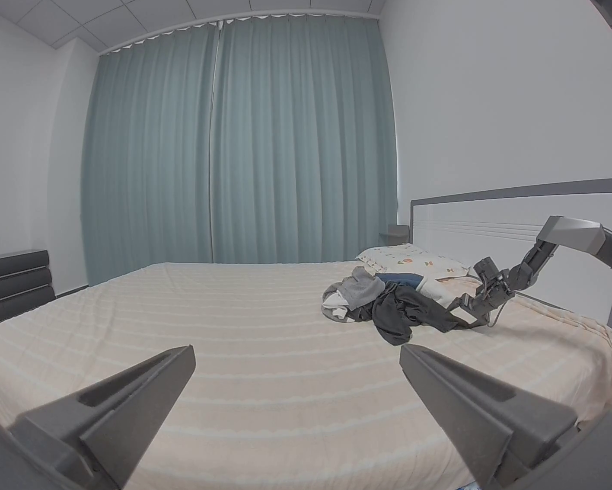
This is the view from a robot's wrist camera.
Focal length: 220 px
The distance between the camera and the point at (457, 317) comes out to 1.9 feet.
The actual distance between the point at (457, 317) and the point at (164, 174) is close to 7.7 feet.
The z-distance from the camera to the point at (93, 174) is 5.8 feet.
In this image, the depth of the point at (213, 110) is roughly 5.8 feet.
The point at (215, 160) is at a depth of 6.0 feet.
The camera depth at the point at (95, 247) is 6.1 feet.
The estimated depth of the point at (164, 174) from the camera is 6.0 feet.
Going straight from the point at (215, 160) to the point at (93, 174) covers 4.9 feet.
